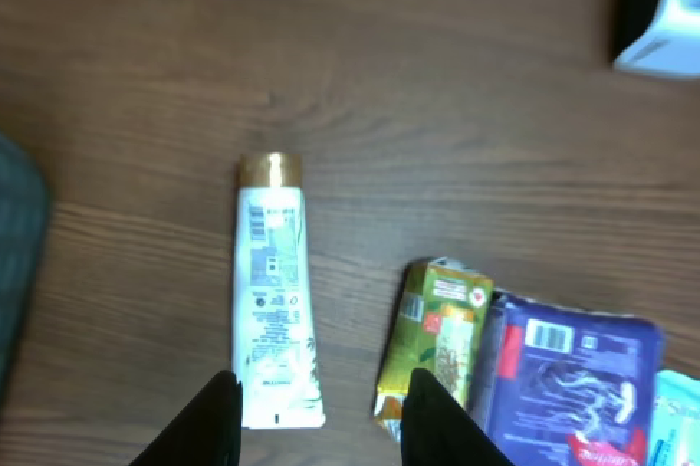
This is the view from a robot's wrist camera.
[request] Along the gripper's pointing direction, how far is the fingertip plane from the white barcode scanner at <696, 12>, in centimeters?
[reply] Still 31.7 centimeters.
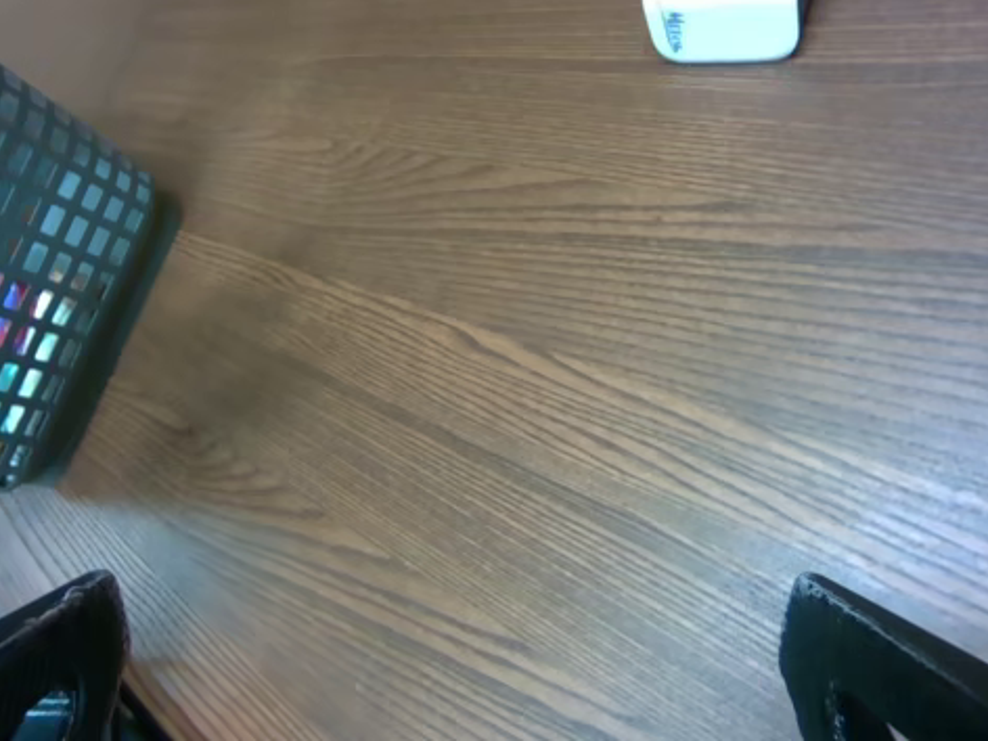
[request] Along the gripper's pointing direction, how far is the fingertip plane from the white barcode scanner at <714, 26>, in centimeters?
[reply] Still 38.0 centimeters.
